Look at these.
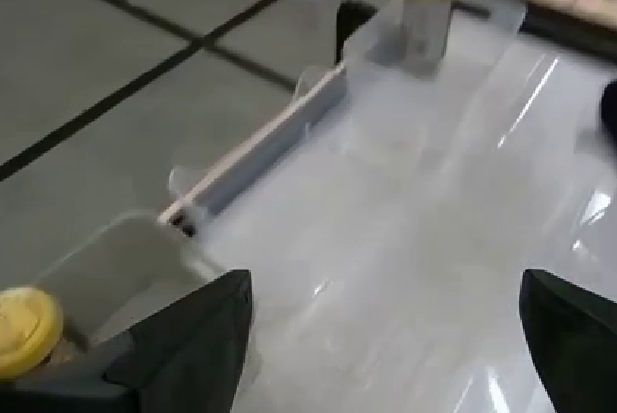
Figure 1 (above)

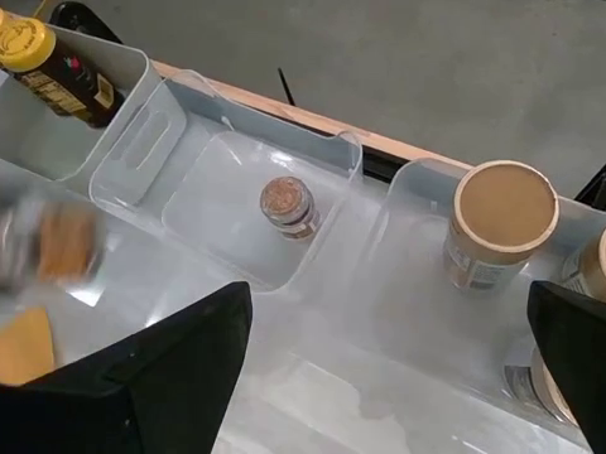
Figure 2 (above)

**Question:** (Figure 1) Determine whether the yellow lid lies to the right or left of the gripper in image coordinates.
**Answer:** left

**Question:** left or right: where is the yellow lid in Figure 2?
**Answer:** left

